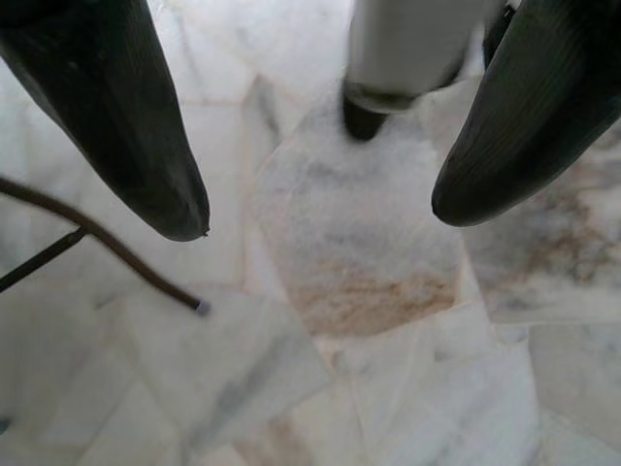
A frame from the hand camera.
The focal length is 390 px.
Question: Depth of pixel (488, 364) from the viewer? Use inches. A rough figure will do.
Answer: Approximately 26 in.

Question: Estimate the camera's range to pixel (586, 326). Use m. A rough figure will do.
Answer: Looks like 0.66 m.

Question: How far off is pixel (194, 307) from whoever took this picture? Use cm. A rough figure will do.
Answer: Pixel (194, 307) sits about 66 cm away.

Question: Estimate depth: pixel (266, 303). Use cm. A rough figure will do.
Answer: The camera is 68 cm from pixel (266, 303).

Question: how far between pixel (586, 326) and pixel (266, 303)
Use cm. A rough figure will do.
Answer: About 55 cm apart.

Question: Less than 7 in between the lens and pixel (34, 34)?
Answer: Yes.

